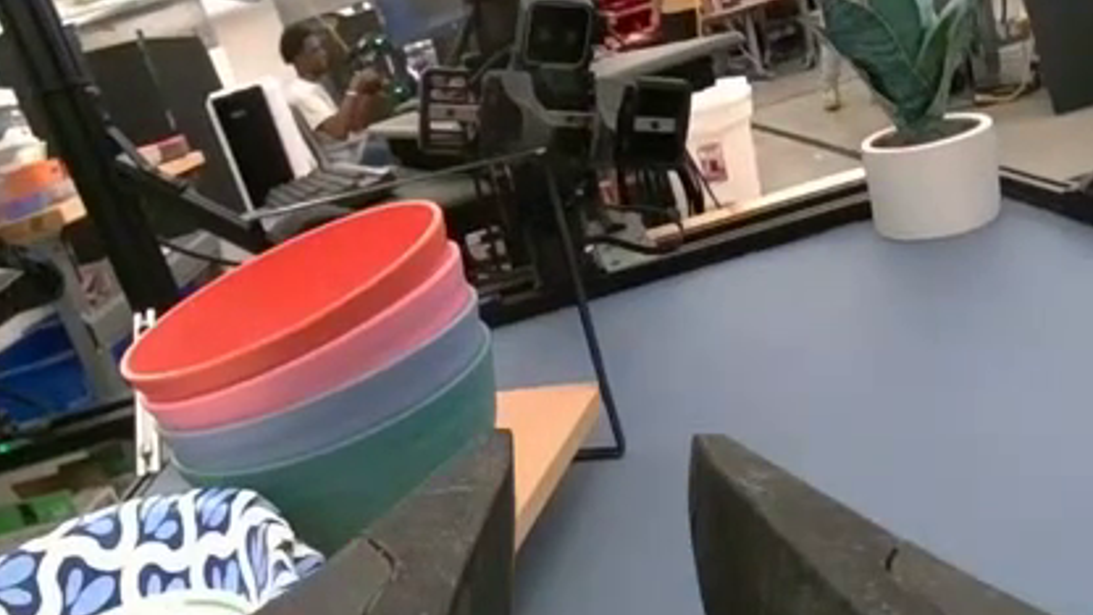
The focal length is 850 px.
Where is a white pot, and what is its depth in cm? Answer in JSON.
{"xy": [931, 182], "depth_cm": 68.1}
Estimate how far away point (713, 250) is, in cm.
80.0
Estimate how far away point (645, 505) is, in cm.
43.8
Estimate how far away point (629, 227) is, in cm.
86.0
